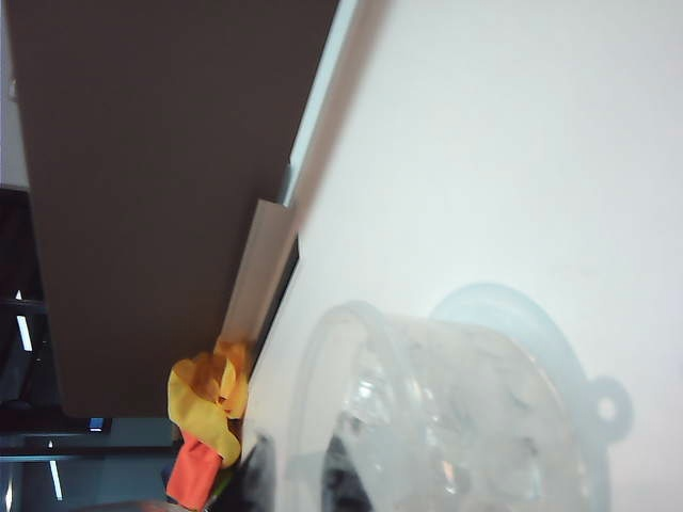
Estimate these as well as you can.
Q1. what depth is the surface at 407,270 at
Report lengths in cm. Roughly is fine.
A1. 33 cm from the camera.

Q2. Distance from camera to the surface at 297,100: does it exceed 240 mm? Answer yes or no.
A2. Yes

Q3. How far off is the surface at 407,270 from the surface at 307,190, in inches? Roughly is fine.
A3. Roughly 13 in in a straight line.

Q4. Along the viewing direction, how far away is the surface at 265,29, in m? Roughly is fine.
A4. Around 0.52 m.

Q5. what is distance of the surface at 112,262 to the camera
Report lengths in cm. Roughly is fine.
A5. Maybe 75 cm.

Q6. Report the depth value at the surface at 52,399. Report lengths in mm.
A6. Roughly 4815 mm.

